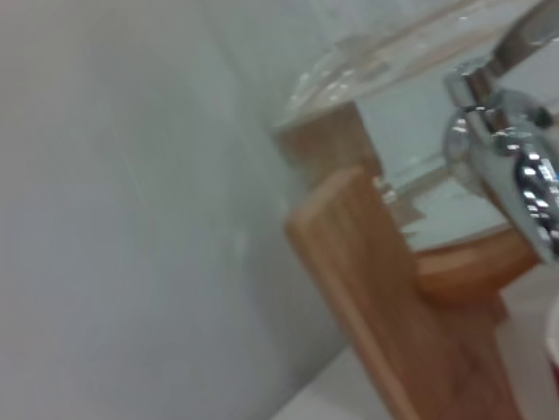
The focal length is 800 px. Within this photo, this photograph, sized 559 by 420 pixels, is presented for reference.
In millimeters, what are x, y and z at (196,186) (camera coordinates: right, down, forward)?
(-44, -12, 421)

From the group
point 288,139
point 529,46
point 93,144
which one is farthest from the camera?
point 93,144

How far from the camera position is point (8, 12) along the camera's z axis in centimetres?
36.7

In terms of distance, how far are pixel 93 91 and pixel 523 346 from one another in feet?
0.779

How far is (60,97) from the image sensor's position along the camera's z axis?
380mm

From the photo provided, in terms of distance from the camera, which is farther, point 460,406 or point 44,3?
point 44,3

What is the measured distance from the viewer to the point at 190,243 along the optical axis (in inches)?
16.46

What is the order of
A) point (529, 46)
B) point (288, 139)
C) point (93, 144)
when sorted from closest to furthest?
point (529, 46)
point (288, 139)
point (93, 144)

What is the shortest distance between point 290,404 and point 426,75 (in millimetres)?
246

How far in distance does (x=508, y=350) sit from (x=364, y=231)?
16.4cm

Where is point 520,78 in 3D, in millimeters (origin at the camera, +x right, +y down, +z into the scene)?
(71, -39, 240)

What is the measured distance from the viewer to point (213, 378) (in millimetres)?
425

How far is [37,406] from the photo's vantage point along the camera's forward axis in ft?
1.225

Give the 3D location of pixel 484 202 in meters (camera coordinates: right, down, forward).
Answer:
(0.064, -0.002, 0.254)

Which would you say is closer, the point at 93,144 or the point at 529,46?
the point at 529,46

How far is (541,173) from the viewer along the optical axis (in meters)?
0.208

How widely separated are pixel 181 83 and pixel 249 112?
0.142 feet

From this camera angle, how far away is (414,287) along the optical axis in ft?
0.862

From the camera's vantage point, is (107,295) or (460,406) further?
(107,295)

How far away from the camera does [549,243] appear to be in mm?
205

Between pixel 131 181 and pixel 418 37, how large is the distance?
19.8 cm

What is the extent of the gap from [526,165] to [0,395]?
26.1 centimetres

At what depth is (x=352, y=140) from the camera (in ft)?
0.883
